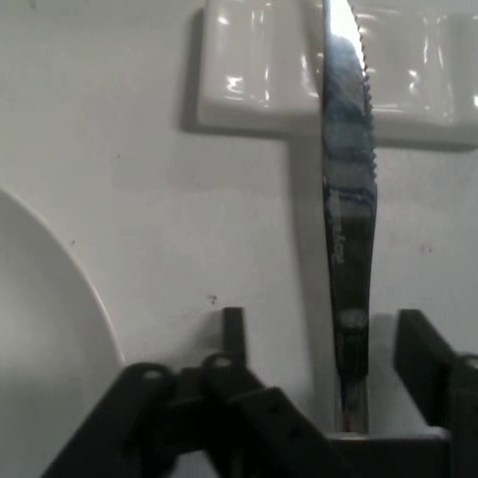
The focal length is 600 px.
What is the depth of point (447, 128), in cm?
19.7
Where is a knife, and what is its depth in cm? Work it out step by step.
Position in the image: (347, 119)
Endpoints: (324, 216), (375, 215)
Apparent size = √((375 − 324)² + (216 − 215)²) = 51 px
Real size ≈ 1.6 cm
Distance = focal length × real size / apparent size = 600 × 1.6 / 51 = 18.8 cm
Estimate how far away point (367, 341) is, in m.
0.19
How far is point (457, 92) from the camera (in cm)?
19.6
